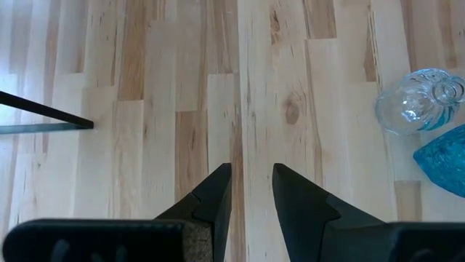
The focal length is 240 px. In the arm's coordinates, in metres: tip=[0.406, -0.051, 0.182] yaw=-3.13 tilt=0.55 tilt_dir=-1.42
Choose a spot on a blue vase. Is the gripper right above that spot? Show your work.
Blue vase: pixel (439, 157)
Spot straight below the gripper: (256, 178)
Gap right in the image ≈ 0.182 m
Gap up in the image ≈ 0.018 m
Image right, in the arm's axes = (cos(yaw), sin(yaw)) = (cos(-3.13), sin(-3.13)) = (-1.000, -0.012)
Image up, in the arm's axes = (-sin(yaw), cos(yaw)) = (0.012, -1.000)
Move = gap right × image right + gap up × image up = 0.182 × (-1.000, -0.012) + 0.018 × (0.012, -1.000) = (-0.182, -0.020) m
Goal = tip + move = (0.406, -0.051) + (-0.182, -0.020) = (0.224, -0.071) m
Distance to move = √((-0.182)² + (-0.020)²) = 0.183 m
Lined up (within 0.02 m)? 0.183 ≥ 0.02, so no
